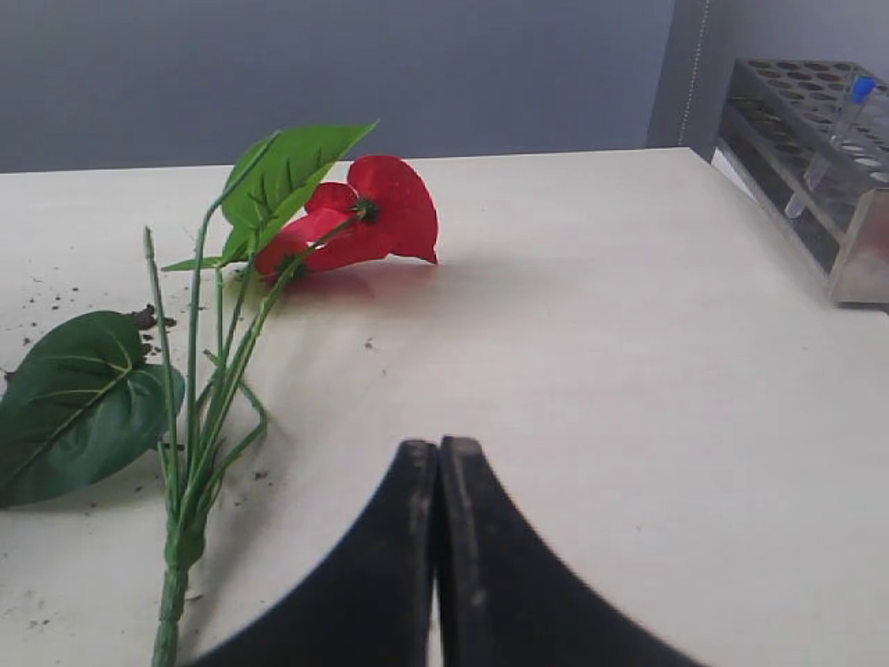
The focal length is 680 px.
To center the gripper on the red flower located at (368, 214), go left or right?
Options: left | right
left
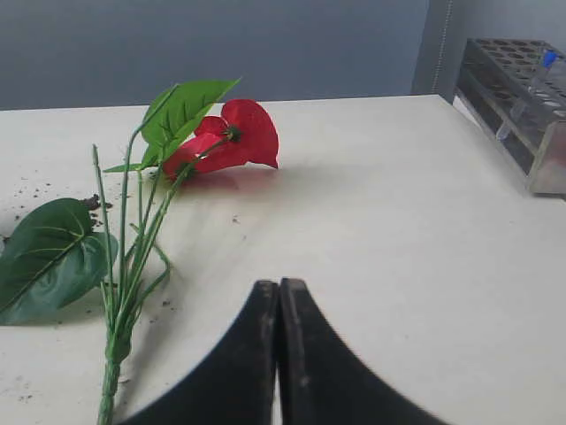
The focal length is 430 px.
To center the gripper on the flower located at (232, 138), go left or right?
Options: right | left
left
